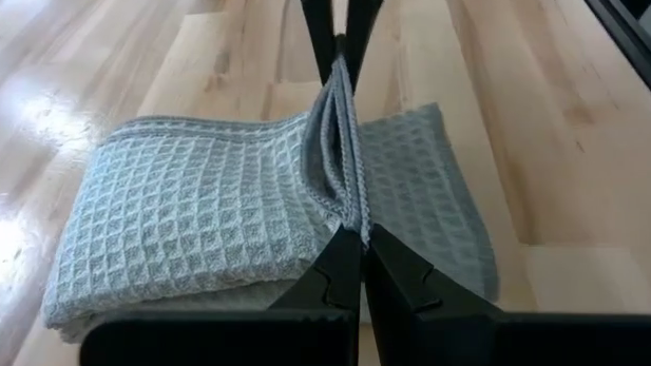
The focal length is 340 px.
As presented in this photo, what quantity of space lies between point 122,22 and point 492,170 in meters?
0.376

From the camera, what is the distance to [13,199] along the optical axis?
0.753 ft

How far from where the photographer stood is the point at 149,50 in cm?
31.9

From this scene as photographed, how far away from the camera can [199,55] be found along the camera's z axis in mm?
307

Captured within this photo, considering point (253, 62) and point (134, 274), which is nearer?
point (134, 274)

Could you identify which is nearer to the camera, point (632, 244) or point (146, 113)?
point (632, 244)

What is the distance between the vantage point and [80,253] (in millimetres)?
163

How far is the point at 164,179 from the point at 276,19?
0.217 m

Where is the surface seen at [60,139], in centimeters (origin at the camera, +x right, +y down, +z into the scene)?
(-20.2, -3.3, 26.0)

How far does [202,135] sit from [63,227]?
0.357 feet

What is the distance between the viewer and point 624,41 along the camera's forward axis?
0.269 metres

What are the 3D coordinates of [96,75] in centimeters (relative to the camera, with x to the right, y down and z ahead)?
(-20.4, -9.6, 30.4)

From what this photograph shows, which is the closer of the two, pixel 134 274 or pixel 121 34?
pixel 134 274

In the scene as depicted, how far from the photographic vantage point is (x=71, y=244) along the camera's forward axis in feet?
0.549

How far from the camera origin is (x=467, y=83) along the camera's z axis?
26.0cm

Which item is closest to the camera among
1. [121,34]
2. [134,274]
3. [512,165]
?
[134,274]

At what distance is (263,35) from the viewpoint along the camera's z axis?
0.314 m

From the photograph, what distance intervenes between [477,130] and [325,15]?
132 mm

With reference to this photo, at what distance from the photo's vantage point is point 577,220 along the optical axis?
190mm

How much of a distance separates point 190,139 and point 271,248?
90mm

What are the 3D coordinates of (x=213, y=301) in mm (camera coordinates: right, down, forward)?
(-52, 55, 157)

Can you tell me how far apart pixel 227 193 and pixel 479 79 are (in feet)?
0.687

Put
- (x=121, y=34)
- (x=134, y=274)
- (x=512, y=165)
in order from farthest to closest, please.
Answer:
(x=121, y=34) → (x=512, y=165) → (x=134, y=274)
